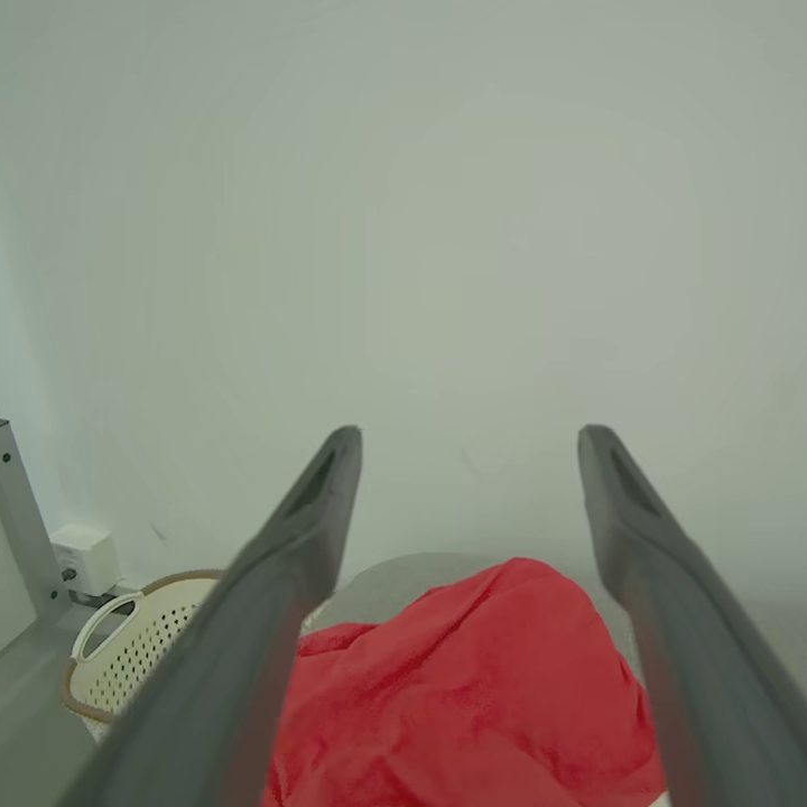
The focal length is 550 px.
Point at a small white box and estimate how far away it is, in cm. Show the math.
Location: (81, 541)
Edge pixels: (61, 567), (114, 549)
Span in pixels = √((114 - 61)² + (567 - 549)²) = 56 px
True span ≈ 7.3 cm
Distance = focal length · true span / span in pixels = 550 · 7.3 / 56 = 71.7 cm
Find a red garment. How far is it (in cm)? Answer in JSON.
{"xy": [464, 704], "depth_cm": 28.2}
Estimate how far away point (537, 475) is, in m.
0.545
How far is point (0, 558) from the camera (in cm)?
66.6
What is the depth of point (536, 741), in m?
0.265
